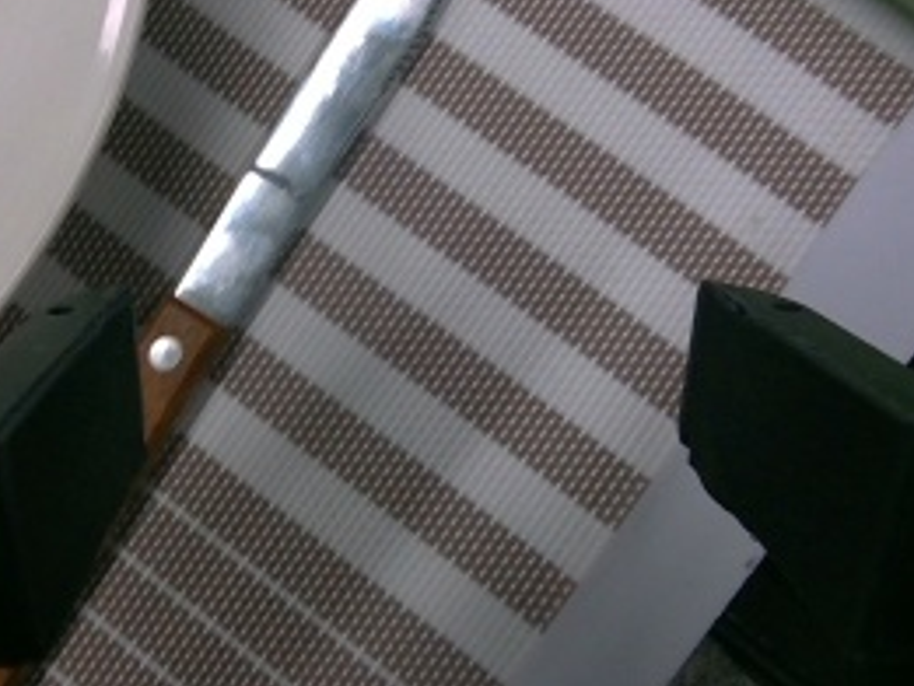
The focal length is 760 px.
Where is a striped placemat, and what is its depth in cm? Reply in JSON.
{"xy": [660, 92], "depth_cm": 15.0}
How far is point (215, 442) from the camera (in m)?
0.151
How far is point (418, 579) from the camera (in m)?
0.146
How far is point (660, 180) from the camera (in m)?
0.148
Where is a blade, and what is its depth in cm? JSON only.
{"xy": [362, 64], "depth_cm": 15.1}
